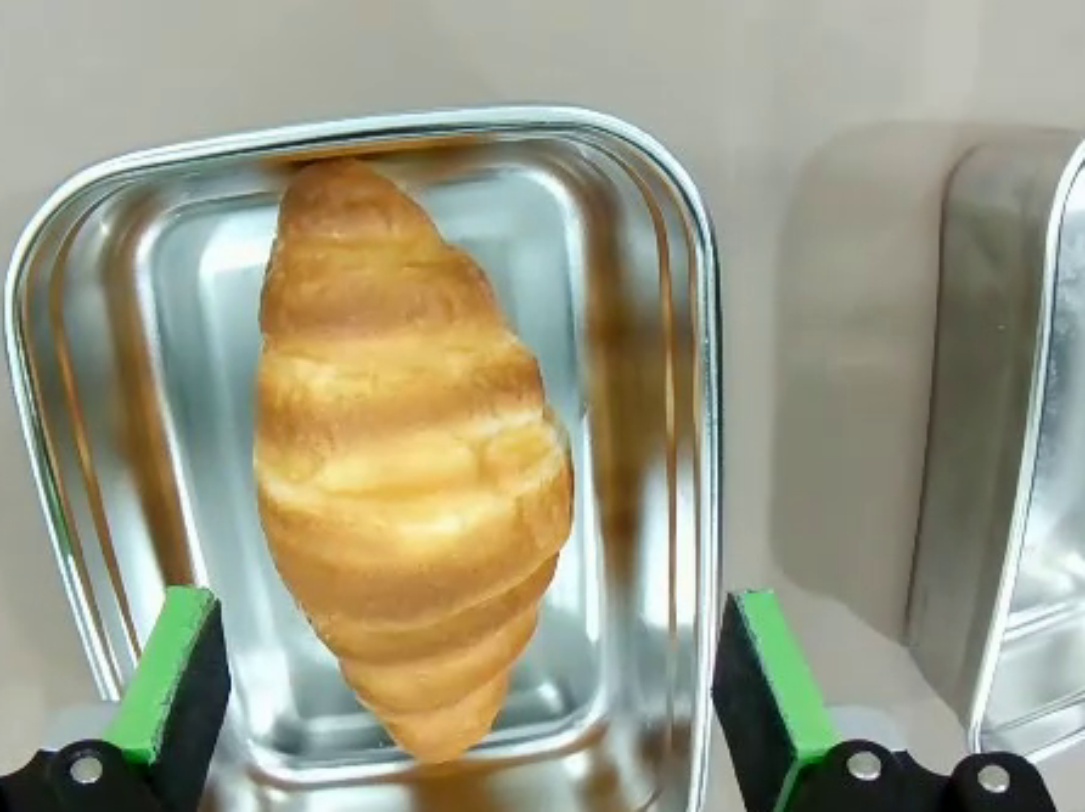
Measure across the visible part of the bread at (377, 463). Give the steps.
True size ~ 6.4 cm
Opposite edges: (259, 503), (552, 406)
Size in pixels = sqrt((552 - 259)**2 + (503 - 406)**2) = 309 px
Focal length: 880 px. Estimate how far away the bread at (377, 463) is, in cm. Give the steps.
Depth = focal length * true size / size in pixels = 880 * 6.4 / 309 = 18.2 cm
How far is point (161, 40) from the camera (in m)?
0.183
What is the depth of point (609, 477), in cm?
21.4
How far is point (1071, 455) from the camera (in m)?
0.246
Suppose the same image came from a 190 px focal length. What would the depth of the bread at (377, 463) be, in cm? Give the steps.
Depth = focal length * true size / size in pixels = 190 * 6.4 / 309 = 3.9 cm
